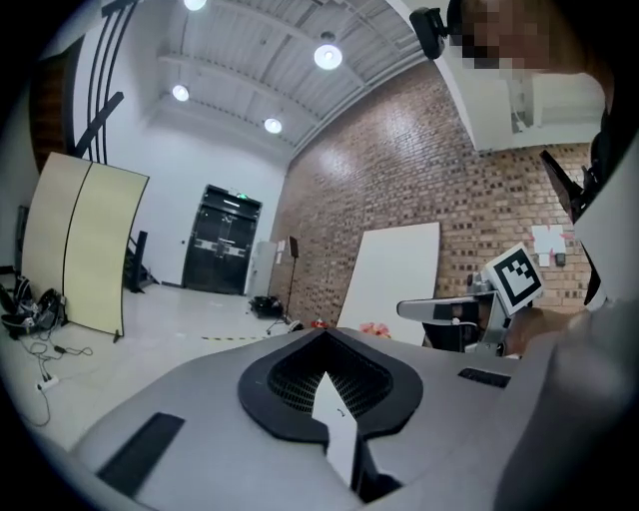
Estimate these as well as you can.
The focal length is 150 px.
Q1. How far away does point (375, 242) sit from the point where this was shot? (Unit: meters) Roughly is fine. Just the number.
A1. 1.69

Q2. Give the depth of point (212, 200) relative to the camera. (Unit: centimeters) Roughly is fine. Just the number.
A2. 405

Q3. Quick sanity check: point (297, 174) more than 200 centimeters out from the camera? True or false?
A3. True.

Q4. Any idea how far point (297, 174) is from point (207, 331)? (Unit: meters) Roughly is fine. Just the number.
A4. 4.78

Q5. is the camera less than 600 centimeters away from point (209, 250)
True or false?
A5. True.

